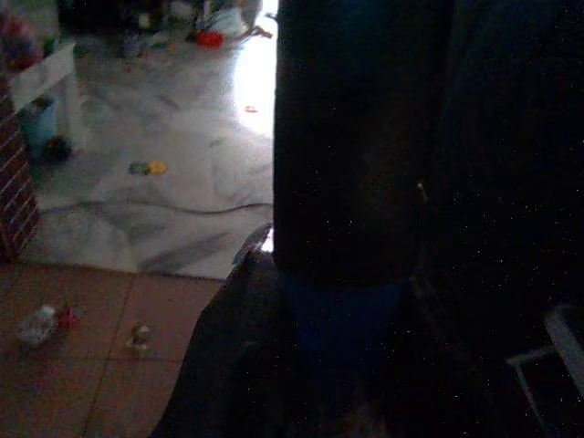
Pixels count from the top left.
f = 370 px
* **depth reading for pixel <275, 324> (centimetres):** 6.2
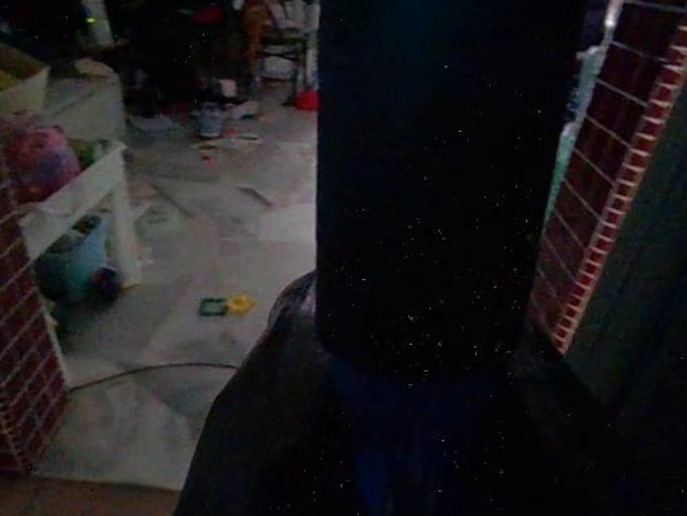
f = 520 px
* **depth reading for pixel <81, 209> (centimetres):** 108.4
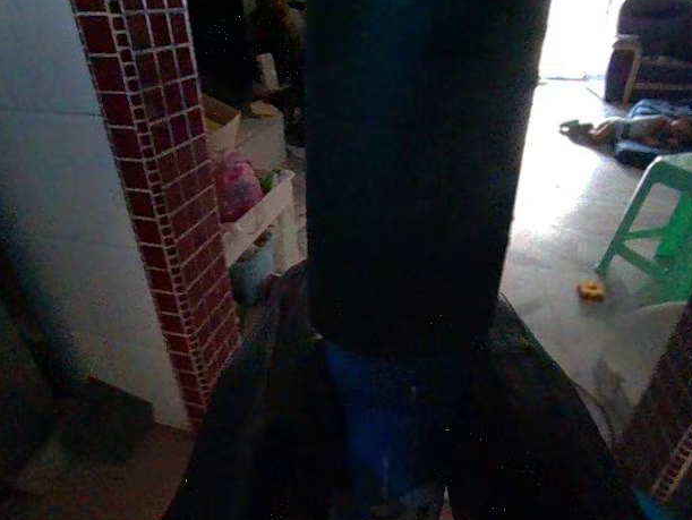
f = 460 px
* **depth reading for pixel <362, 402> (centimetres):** 6.3
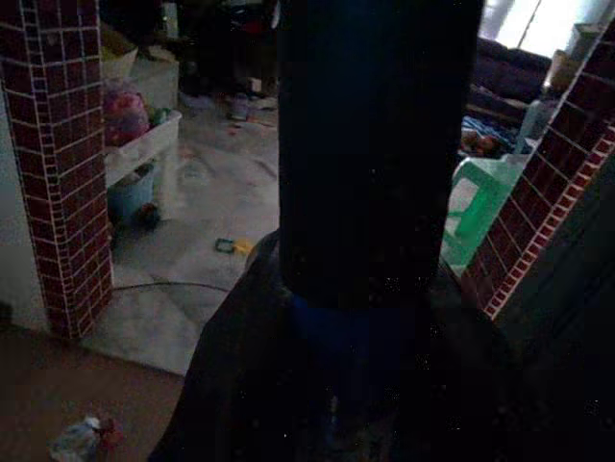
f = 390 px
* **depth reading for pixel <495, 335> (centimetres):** 6.4
